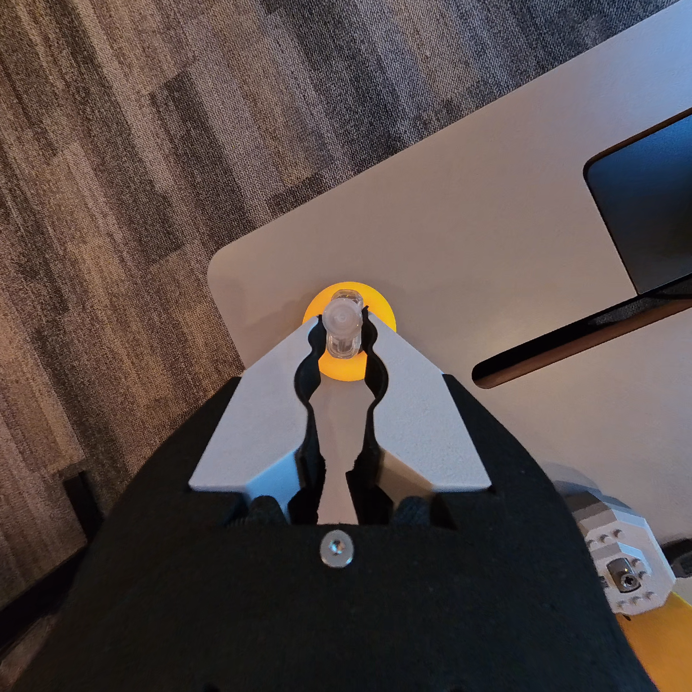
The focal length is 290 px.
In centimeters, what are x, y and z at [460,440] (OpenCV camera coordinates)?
(2.9, 2.4, 7.3)

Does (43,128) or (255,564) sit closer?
(255,564)

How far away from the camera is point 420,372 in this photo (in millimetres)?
96

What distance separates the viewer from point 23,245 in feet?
3.442

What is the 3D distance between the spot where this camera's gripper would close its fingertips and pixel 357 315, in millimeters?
24

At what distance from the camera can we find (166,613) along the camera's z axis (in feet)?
0.142

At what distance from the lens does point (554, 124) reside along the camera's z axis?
0.631 feet

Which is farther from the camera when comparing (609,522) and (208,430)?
(609,522)

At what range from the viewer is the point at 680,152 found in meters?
0.184

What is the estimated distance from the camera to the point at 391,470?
0.225 ft

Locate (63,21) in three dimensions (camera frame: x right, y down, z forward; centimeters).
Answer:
(-94.9, -109.1, 97.7)

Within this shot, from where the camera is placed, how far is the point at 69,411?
3.514ft

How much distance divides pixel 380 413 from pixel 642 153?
0.254m

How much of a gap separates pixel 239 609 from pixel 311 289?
0.632 feet

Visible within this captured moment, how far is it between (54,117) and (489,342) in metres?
1.576

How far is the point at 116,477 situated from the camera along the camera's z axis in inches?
41.93

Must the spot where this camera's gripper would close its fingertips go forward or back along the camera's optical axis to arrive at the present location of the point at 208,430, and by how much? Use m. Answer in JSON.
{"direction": "back", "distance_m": 0.076}

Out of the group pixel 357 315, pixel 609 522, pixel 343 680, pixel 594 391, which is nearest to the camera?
pixel 343 680

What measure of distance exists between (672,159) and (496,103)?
0.116m

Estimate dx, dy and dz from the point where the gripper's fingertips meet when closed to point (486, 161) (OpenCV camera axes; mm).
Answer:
(96, -112, 46)

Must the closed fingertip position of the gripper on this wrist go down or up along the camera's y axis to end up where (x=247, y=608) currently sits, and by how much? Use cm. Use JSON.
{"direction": "down", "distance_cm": 5.4}

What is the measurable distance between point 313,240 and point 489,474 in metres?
0.193

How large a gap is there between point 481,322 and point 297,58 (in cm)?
113.6

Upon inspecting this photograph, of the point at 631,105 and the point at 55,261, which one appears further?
the point at 55,261

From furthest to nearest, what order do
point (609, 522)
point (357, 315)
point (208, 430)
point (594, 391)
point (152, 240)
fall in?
point (152, 240), point (594, 391), point (609, 522), point (357, 315), point (208, 430)

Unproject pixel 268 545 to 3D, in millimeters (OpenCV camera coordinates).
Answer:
(-14, 35, 51)

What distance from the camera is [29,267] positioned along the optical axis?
105.2 cm
